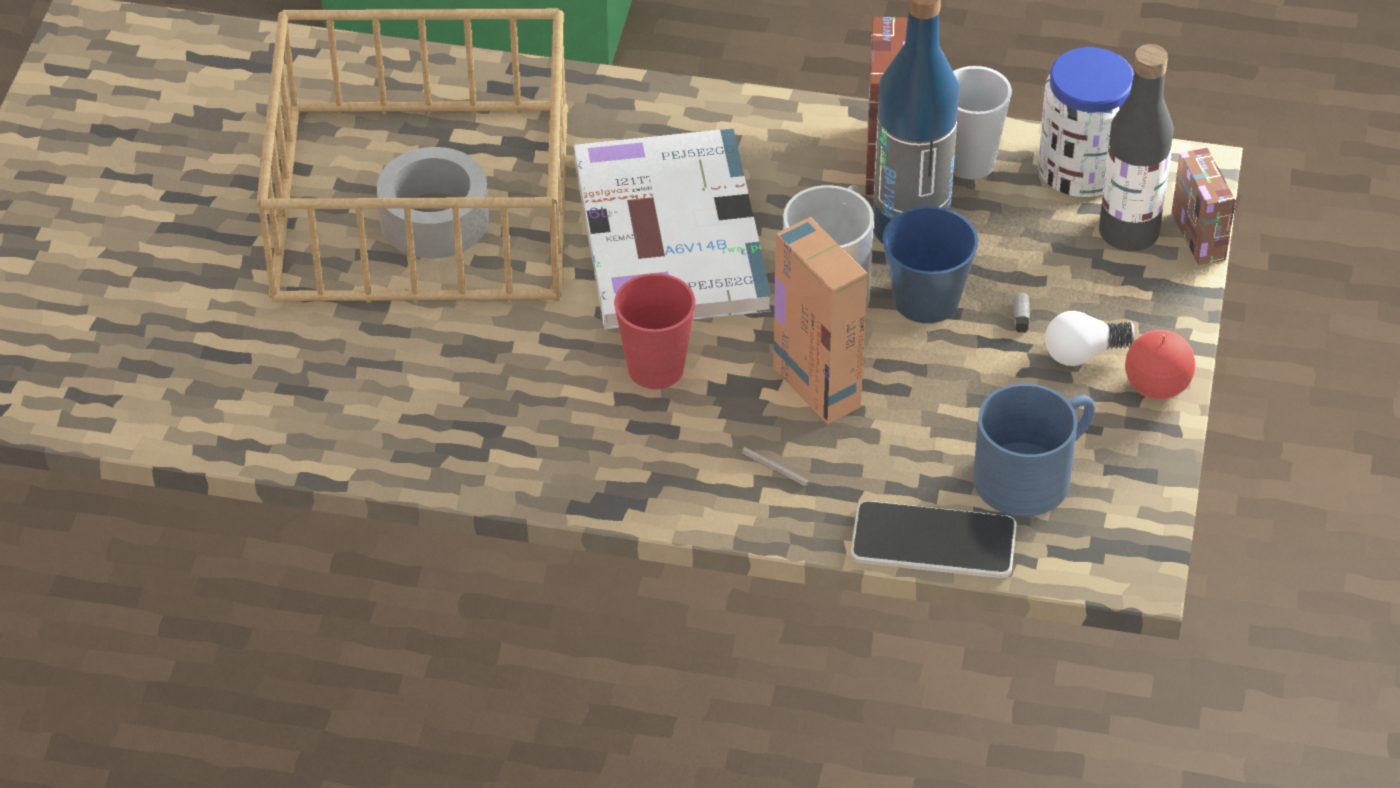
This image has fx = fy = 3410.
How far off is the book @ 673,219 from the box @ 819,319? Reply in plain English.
It comes to 0.29 m.
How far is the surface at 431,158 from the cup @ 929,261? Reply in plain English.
Best guess: 0.50 m.
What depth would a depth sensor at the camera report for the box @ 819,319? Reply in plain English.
Around 3.11 m.
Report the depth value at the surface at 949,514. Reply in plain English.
It's about 3.11 m away.
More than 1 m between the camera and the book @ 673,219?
Yep
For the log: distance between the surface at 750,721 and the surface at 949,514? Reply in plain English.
Looks like 0.89 m.
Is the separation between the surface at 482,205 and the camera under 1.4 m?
Nope
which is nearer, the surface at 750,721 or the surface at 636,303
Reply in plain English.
It's the surface at 636,303.
